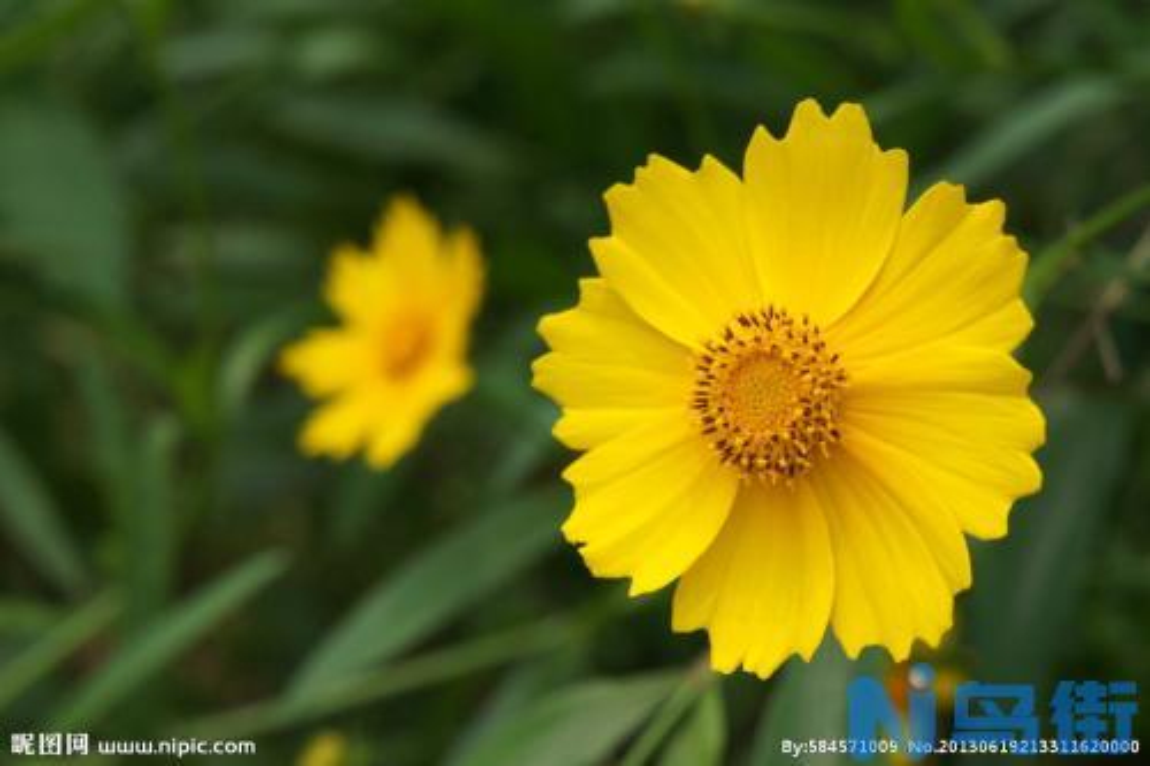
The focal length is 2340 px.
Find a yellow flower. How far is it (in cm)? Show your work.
Location: (796, 392)
Edges: (769, 672), (810, 102)
Apparent span = sqrt((810 - 769)^2 + (672 - 102)^2) = 571 px
Physical span: about 5.1 cm
Distance from the camera = focal length * physical span / apparent span = 2340 * 5.1 / 571 = 20.9 cm
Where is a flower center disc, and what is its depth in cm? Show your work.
Location: (769, 394)
Edges: (762, 311), (776, 481)
Apparent span = sqrt((776 - 762)^2 + (481 - 311)^2) = 171 px
Physical span: about 1.5 cm
Distance from the camera = focal length * physical span / apparent span = 2340 * 1.5 / 171 = 20.5 cm
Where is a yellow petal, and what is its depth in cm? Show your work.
Location: (822, 210)
Edges: (813, 318), (840, 106)
Apparent span = sqrt((840 - 813)^2 + (318 - 106)^2) = 214 px
Physical span: about 1.9 cm
Distance from the camera = focal length * physical span / apparent span = 2340 * 1.9 / 214 = 20.8 cm
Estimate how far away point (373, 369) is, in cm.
31.7
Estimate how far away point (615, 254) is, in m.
0.209
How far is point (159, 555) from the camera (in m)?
0.302
